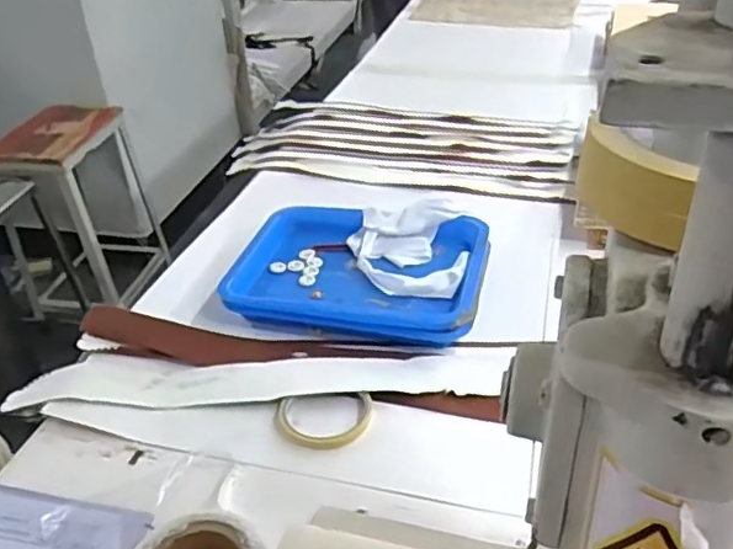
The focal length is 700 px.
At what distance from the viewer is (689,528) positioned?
220 mm

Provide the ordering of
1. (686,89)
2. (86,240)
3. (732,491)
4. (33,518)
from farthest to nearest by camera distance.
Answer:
(86,240)
(33,518)
(732,491)
(686,89)

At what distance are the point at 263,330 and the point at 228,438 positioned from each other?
15.2cm

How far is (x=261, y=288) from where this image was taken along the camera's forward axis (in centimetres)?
81.3

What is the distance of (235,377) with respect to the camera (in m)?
0.699

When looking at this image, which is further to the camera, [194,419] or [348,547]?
[194,419]

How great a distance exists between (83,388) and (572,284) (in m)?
0.546

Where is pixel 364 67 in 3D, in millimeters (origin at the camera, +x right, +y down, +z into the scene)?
(-5, -444, 1495)

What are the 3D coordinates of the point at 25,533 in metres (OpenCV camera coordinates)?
(-0.276, 0.210, 0.565)

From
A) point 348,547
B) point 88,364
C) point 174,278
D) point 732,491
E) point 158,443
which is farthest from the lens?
point 174,278

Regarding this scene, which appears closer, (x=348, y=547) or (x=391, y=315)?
(x=348, y=547)

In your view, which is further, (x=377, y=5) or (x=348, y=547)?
(x=377, y=5)

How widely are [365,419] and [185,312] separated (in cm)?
27.5

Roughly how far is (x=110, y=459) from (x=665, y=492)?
52.9cm

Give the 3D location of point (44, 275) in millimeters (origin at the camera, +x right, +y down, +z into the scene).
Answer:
(-868, 2, 1886)

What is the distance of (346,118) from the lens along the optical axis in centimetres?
122.2

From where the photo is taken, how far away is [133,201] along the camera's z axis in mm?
1937

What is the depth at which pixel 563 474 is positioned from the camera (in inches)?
10.52

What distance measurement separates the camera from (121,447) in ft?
2.096

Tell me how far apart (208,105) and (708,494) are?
2.198 meters

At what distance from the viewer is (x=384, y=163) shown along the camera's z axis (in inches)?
43.47

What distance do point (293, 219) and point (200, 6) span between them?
1504 mm

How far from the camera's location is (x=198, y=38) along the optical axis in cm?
215.4
